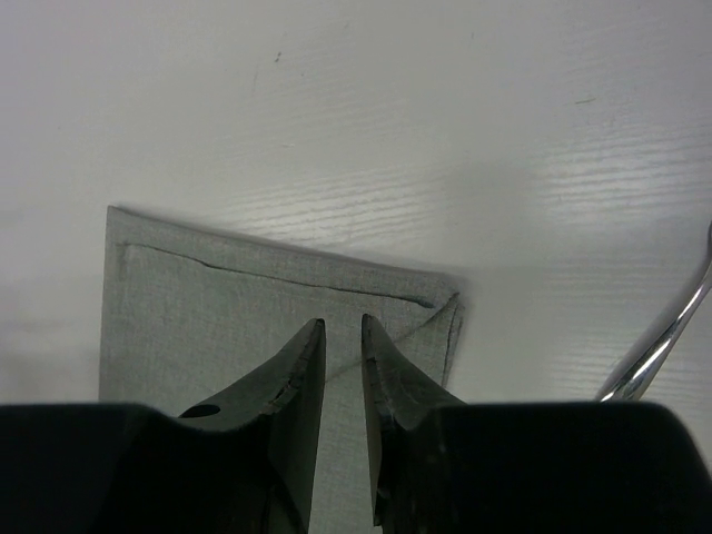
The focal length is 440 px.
> What depth does the camera see the spot at column 503, row 356 at in cm? Leave out the unit.
23.8
> Check if the spot at column 425, row 348 is closer to camera than the spot at column 16, row 295. Yes or no?
Yes.
> What's the distance from my viewpoint to the spot at column 300, row 213 in cm? Leave out the unit.
26.5
> closest to cam between the spot at column 603, row 313 and the spot at column 47, row 300?
spot at column 603, row 313
> I'd like the distance from the camera to the spot at column 290, row 90. [cm] Leave out the unit.
25.4
